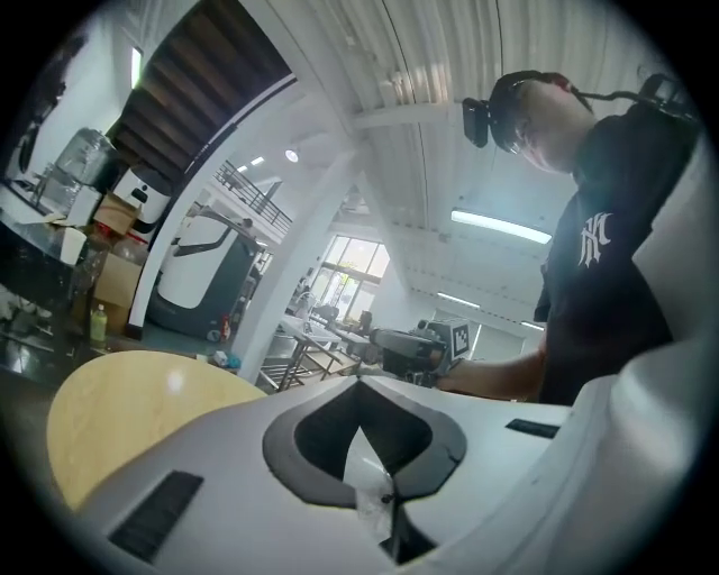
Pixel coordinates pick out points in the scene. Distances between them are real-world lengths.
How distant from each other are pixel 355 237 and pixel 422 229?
4.638 metres

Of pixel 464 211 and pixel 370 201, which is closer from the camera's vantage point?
pixel 464 211

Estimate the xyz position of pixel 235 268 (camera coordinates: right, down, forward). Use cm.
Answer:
(-112.7, -19.7, 130.1)

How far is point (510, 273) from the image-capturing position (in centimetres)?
263.5

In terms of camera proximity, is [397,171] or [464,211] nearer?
[464,211]

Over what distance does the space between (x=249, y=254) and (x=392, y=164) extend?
190.3 cm

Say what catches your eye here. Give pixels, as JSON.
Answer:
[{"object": "pale wooden table", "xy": [136, 405]}]

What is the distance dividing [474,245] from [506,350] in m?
4.608

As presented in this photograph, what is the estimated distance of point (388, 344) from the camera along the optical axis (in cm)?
25.3

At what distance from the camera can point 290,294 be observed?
1422 millimetres

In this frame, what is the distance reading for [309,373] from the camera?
1.409 m

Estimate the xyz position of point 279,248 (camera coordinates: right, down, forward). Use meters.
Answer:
(-0.735, -0.375, 1.394)

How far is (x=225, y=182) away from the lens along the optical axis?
14.316 feet

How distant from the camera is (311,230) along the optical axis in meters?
1.418

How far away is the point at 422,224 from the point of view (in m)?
2.627

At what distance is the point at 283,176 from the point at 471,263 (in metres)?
6.719

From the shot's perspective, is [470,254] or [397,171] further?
[470,254]

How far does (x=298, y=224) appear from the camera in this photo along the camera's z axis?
1.416 m
